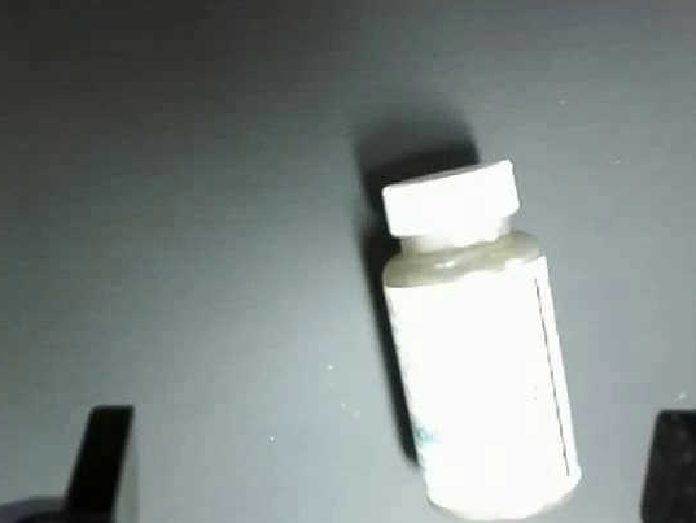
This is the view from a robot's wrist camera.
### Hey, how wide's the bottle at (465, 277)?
4.9 cm

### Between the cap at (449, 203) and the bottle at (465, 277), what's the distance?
2.4 cm

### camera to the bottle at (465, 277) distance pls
29.0 cm

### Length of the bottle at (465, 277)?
11.0 cm

